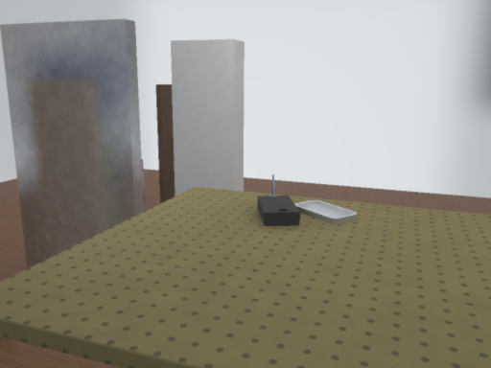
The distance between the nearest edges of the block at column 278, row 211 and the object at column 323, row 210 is 0.013 m.
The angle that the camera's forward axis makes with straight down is 77 deg.
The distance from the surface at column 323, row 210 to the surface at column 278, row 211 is 0.172 m.
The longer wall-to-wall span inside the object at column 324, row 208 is 0.149 m.
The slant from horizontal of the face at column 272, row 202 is 0 deg.
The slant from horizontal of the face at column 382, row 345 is 0 deg.
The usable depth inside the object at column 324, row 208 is 0.009 m.
